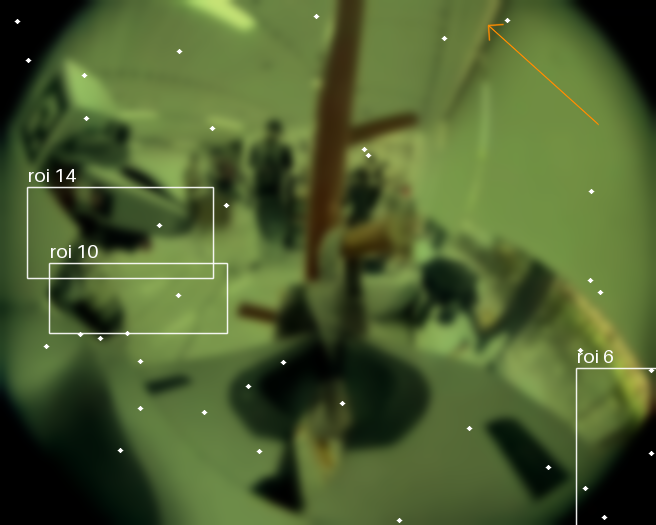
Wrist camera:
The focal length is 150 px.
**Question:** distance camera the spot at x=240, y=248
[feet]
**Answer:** 7.0

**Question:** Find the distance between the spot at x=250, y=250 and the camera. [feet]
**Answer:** 7.0

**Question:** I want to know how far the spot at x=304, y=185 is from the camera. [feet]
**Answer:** 7.0

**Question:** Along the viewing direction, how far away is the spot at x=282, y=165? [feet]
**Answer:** 4.7

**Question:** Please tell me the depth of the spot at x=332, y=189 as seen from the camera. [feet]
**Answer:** 0.4

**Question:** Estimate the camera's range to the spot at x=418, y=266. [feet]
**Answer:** 4.0

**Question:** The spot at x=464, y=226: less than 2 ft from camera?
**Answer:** No

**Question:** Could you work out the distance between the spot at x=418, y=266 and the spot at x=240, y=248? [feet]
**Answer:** 7.6

